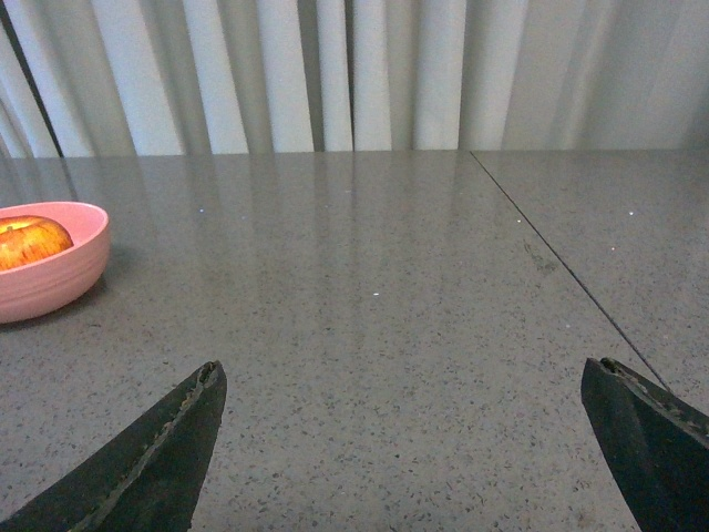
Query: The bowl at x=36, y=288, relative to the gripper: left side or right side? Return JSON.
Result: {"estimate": "left"}
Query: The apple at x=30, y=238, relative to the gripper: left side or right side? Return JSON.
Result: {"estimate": "left"}
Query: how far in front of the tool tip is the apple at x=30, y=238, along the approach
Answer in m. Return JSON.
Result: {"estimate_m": 0.211}
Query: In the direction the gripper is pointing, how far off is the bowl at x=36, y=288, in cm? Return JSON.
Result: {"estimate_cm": 16.9}
